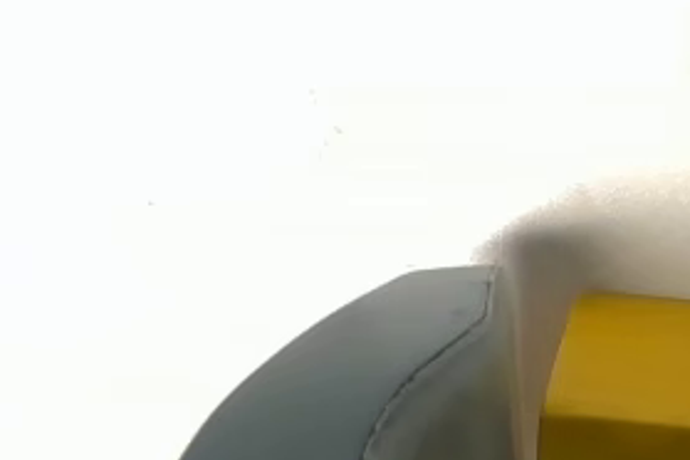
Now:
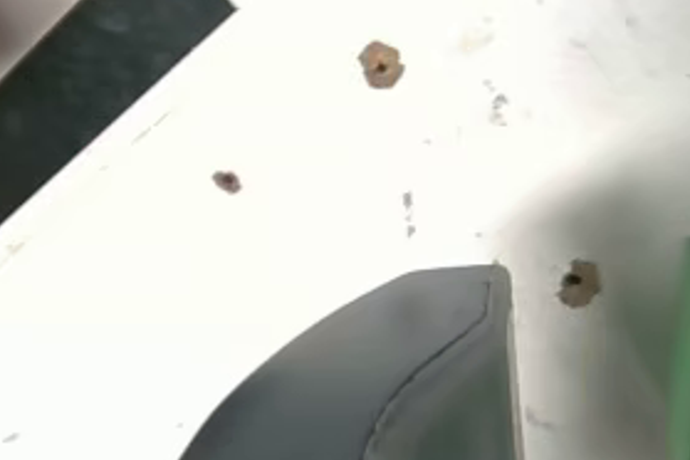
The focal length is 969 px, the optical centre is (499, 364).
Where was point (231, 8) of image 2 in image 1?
out of view
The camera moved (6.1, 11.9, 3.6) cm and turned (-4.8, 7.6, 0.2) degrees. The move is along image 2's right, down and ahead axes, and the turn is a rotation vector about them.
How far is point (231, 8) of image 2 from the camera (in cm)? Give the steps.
In image 1: out of view, so can't triangulate
Depth ≈ 16.9 cm
